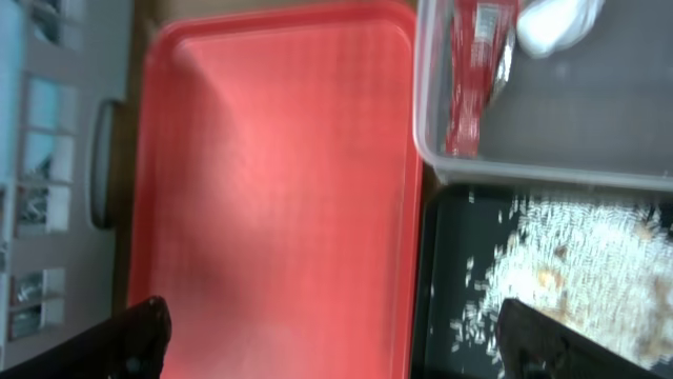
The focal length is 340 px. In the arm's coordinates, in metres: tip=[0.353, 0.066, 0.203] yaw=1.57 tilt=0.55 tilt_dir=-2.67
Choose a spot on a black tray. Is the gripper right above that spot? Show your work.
Black tray: at (464, 231)
Going straight down, the gripper lands at: (399, 243)
Gap right in the picture ≈ 0.053 m
Gap up in the picture ≈ 0.012 m
Picture right, in the arm's axes = (cos(yaw), sin(yaw)) = (cos(1.57), sin(1.57)) = (0.001, 1.000)
Picture up, in the arm's axes = (-sin(yaw), cos(yaw)) = (-1.000, 0.001)
Move = gap right × picture right + gap up × picture up = 0.053 × (0.001, 1.000) + 0.012 × (-1.000, 0.001) = (-0.012, 0.053) m
Goal = tip + move = (0.353, 0.066) + (-0.012, 0.053) = (0.341, 0.119) m
Distance to move = √((-0.012)² + 0.053²) = 0.054 m
Lined up (within 0.02 m)? 0.054 ≥ 0.02, so no
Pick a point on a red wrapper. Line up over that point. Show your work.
Red wrapper: at (485, 17)
Going straight down, the gripper lands at: (399, 243)
Gap right in the picture ≈ 0.070 m
Gap up in the picture ≈ 0.181 m
Picture right, in the arm's axes = (cos(yaw), sin(yaw)) = (cos(1.57), sin(1.57)) = (0.001, 1.000)
Picture up, in the arm's axes = (-sin(yaw), cos(yaw)) = (-1.000, 0.001)
Move = gap right × picture right + gap up × picture up = 0.070 × (0.001, 1.000) + 0.181 × (-1.000, 0.001) = (-0.181, 0.070) m
Goal = tip + move = (0.353, 0.066) + (-0.181, 0.070) = (0.172, 0.136) m
Distance to move = √((-0.181)² + 0.070²) = 0.194 m
Already lined up (within 0.02 m)? 0.194 ≥ 0.02, so no
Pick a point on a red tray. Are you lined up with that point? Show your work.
Red tray: at (279, 184)
Going straight down, the gripper lands at: (399, 243)
Gap right in the picture ≈ -0.116 m
Gap up in the picture ≈ 0.053 m
Picture right, in the arm's axes = (cos(yaw), sin(yaw)) = (cos(1.57), sin(1.57)) = (0.001, 1.000)
Picture up, in the arm's axes = (-sin(yaw), cos(yaw)) = (-1.000, 0.001)
Move = gap right × picture right + gap up × picture up = -0.116 × (0.001, 1.000) + 0.053 × (-1.000, 0.001) = (-0.053, -0.116) m
Goal = tip + move = (0.353, 0.066) + (-0.053, -0.116) = (0.300, -0.050) m
Distance to move = √((-0.053)² + (-0.116)²) = 0.128 m
Lined up (within 0.02 m)? 0.128 ≥ 0.02, so no
